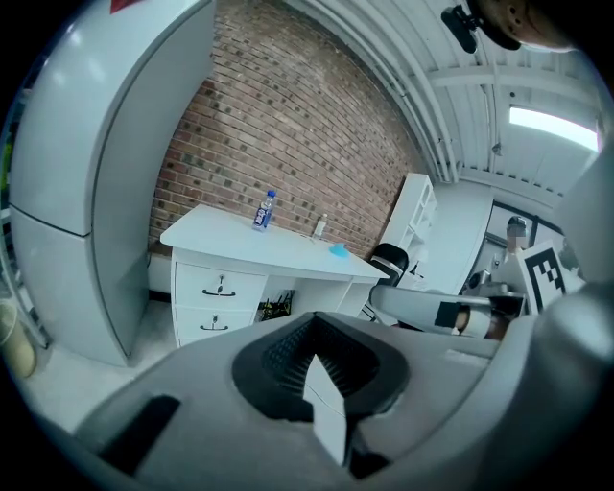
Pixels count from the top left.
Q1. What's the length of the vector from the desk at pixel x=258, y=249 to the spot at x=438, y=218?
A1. Looks like 2.98 meters.

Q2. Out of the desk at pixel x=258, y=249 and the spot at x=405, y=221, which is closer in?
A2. The desk at pixel x=258, y=249 is closest.

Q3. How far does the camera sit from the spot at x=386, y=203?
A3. 1.60 meters or so.

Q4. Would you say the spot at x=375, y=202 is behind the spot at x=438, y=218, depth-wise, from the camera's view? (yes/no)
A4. no

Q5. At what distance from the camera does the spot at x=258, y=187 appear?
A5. Around 0.87 meters.

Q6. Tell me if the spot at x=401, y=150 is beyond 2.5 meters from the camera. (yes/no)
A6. no

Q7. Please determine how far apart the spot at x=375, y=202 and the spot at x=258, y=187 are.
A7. approx 1.22 meters

